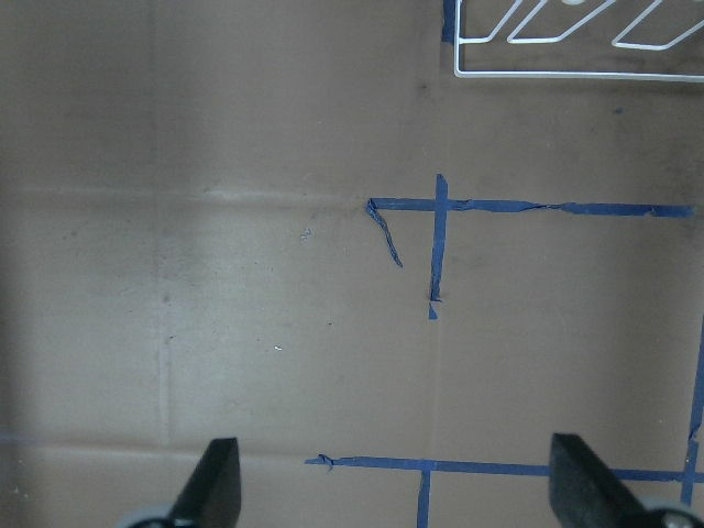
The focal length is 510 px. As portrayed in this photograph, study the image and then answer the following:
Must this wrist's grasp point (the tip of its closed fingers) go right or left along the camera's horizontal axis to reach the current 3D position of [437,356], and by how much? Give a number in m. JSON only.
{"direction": "right", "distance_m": 0.063}

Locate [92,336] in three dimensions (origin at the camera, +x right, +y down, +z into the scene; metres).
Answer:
(-0.244, 0.067, 0.477)

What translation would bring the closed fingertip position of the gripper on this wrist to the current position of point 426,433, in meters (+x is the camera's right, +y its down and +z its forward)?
(0.055, 0.099, 0.313)

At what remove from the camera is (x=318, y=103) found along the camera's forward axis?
1.443 feet

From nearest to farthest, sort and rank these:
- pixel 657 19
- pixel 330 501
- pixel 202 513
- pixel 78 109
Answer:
pixel 202 513
pixel 657 19
pixel 78 109
pixel 330 501

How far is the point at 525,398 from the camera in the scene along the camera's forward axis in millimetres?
464

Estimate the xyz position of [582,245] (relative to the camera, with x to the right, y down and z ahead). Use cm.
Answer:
(19.8, -1.6, 44.4)

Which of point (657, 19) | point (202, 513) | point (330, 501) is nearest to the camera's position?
point (202, 513)

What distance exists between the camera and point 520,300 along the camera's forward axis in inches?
17.84

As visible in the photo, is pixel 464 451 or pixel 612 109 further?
pixel 464 451

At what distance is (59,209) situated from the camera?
0.463m

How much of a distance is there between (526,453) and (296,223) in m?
0.298

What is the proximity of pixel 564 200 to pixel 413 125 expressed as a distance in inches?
5.73

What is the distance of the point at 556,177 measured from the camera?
1.438 ft

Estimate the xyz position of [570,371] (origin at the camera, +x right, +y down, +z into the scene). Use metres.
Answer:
(0.194, 0.096, 0.459)

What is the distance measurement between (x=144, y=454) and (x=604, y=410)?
43.1cm

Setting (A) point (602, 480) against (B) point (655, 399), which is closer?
(A) point (602, 480)

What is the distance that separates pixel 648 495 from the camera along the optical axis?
1.541ft

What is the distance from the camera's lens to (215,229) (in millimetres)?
458

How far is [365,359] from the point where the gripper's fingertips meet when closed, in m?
0.308

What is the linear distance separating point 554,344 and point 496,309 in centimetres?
6.1

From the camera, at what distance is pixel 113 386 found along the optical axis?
1.583 feet

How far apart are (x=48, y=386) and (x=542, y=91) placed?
0.523 meters

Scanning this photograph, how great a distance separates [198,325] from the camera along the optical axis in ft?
1.544

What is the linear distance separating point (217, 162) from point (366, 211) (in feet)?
0.455

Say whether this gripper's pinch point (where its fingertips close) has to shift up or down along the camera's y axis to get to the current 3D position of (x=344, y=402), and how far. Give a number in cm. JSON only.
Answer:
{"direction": "down", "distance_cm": 7.0}

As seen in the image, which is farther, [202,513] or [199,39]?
[199,39]
